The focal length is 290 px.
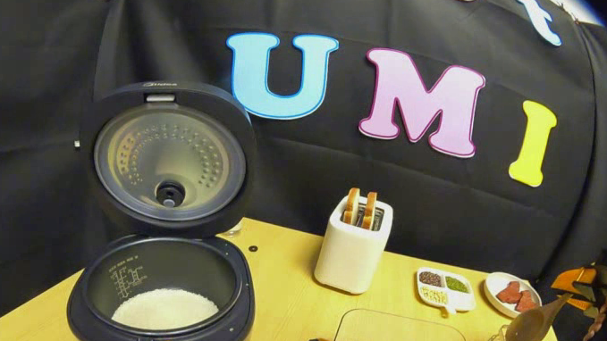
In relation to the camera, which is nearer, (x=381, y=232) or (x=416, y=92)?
(x=381, y=232)

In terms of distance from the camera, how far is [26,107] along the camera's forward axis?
1.789 ft

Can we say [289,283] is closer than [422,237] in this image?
Yes

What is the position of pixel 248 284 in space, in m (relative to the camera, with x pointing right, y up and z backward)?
(-0.064, -0.159, -0.322)

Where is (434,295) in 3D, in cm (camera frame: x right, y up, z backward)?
(30.9, -29.5, -53.5)

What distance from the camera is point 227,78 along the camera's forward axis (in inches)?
33.04

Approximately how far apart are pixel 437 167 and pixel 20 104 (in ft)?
4.133

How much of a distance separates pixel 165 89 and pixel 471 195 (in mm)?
830

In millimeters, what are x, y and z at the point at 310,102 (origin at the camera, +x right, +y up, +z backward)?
(27, 225, -810)

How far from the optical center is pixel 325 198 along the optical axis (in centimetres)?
85.2

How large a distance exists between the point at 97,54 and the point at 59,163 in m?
0.504

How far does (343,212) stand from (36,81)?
100.4 cm

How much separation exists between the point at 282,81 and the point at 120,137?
1.953ft

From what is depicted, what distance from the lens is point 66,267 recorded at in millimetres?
718

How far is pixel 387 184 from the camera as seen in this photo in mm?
809

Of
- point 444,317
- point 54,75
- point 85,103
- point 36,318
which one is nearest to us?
point 36,318

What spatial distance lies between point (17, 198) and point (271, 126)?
84.5 centimetres

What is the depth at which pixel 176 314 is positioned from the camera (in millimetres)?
334

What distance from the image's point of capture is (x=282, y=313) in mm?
454

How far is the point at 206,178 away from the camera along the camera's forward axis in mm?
367

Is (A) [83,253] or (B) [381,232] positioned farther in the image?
(A) [83,253]

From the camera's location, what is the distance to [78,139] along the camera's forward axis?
78.4 centimetres

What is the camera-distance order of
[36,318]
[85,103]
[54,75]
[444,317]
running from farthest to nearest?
1. [85,103]
2. [54,75]
3. [444,317]
4. [36,318]
